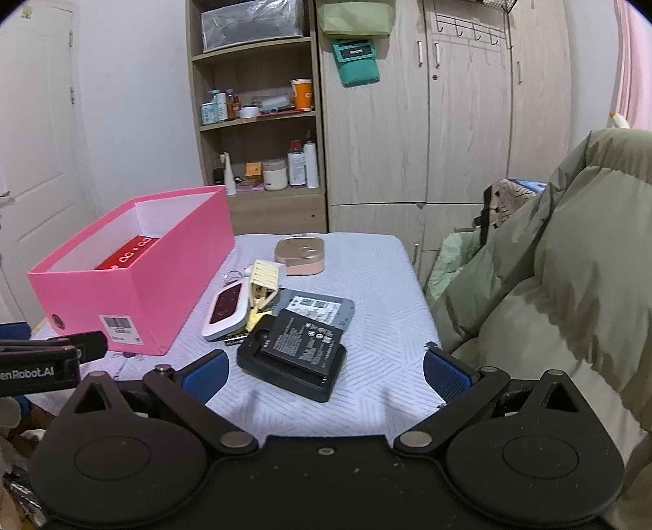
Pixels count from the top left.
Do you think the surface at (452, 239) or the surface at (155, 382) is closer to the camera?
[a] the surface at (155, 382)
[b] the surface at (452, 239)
[a]
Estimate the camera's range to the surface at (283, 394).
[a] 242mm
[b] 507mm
[a]
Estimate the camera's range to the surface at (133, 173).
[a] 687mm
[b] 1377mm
[b]
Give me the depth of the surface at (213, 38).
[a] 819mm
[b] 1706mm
[a]
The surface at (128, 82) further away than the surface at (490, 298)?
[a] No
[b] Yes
[b]
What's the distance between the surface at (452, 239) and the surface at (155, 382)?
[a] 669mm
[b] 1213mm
[b]
